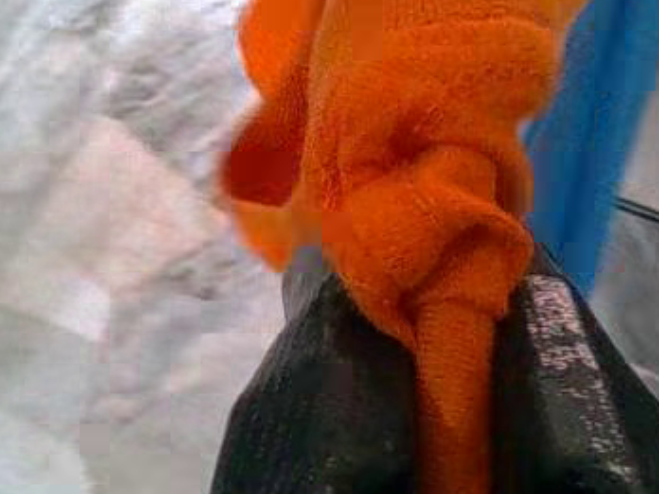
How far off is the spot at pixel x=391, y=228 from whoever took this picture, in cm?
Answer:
The spot at pixel x=391, y=228 sits about 6.4 cm away.
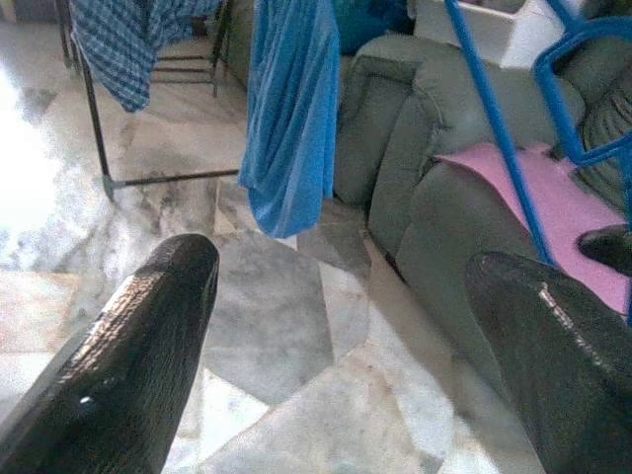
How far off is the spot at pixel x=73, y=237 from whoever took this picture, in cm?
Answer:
The spot at pixel x=73, y=237 sits about 100.1 cm away.
